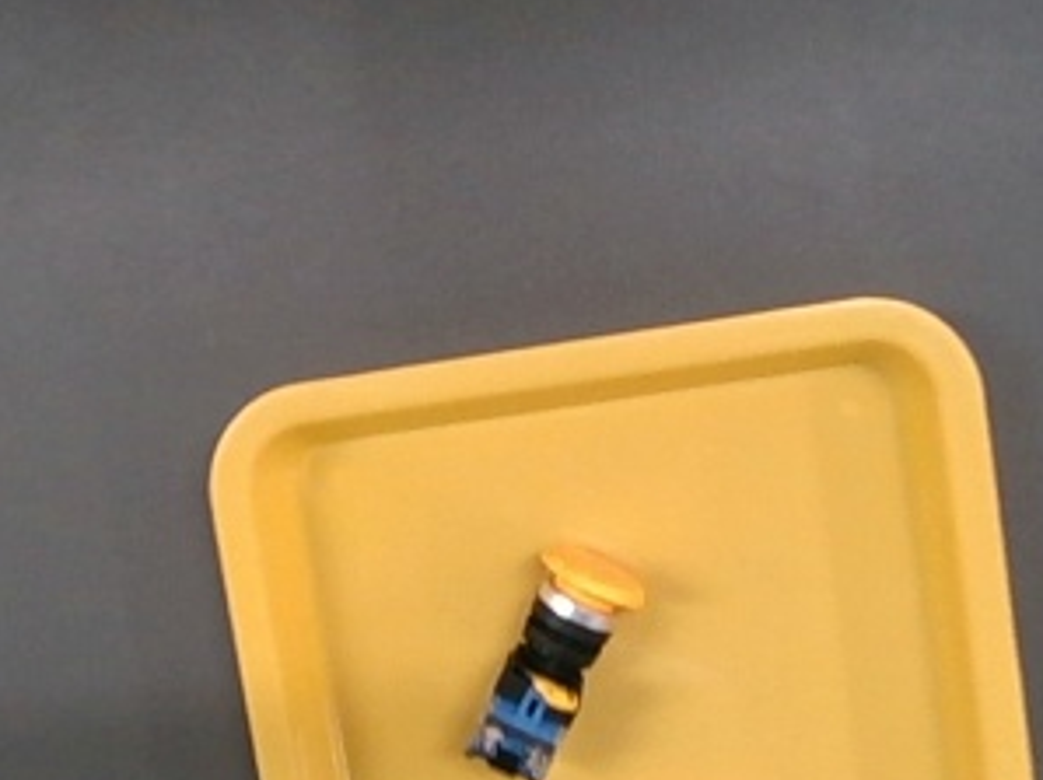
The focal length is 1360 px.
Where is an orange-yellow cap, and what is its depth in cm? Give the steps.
Position in the image: (589, 575)
Edge pixels: (544, 554), (641, 602)
Span in pixels = √((641 - 544)² + (602 - 554)²) = 108 px
Actual span ≈ 3.8 cm
Depth = focal length · actual span / span in pixels = 1360 · 3.8 / 108 = 47.9 cm
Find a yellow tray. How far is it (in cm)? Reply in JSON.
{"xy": [806, 697], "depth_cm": 48.9}
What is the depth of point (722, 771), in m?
0.496
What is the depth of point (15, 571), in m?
0.527
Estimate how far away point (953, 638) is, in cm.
47.0
